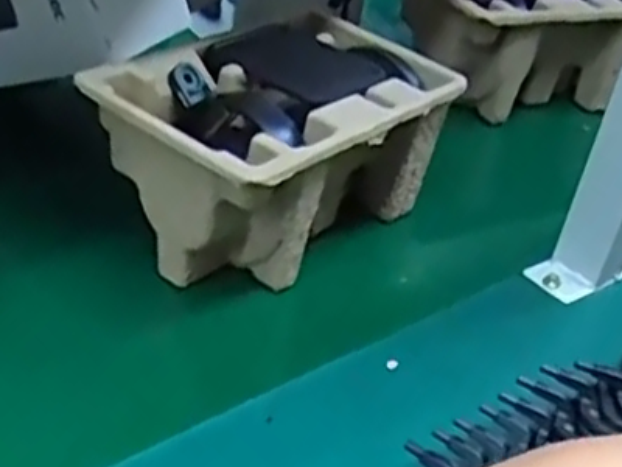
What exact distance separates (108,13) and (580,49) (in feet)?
1.484

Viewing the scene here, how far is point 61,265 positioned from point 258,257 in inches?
4.78

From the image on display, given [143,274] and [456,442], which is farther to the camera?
[143,274]

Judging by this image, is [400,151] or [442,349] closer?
[442,349]

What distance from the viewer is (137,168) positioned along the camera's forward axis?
0.562 meters

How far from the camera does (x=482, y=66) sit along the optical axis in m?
0.812

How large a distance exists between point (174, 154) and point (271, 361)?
0.147m

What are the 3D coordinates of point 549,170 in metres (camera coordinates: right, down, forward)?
(0.231, -0.061, 0.918)

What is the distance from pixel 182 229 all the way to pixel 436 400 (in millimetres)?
176

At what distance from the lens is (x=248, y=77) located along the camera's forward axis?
605 mm

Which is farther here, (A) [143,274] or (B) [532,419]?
(A) [143,274]

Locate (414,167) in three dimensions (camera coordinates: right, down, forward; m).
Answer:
(0.072, -0.046, 0.664)

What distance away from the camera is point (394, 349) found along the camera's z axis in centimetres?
55.8

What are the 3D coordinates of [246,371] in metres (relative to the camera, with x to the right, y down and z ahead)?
(-0.040, 0.085, 0.585)

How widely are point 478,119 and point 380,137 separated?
0.305 metres

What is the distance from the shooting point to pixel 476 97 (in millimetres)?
842

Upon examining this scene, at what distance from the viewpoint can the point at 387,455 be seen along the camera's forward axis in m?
0.460

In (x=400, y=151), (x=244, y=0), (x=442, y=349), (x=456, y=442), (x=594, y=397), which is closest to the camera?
(x=456, y=442)

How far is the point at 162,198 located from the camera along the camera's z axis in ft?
1.826

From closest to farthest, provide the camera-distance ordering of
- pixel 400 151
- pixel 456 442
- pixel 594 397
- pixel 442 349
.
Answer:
pixel 456 442 < pixel 594 397 < pixel 442 349 < pixel 400 151

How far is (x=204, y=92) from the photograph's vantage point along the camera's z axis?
595 millimetres

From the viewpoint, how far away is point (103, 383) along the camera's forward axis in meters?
0.575

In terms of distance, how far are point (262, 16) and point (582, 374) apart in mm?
467
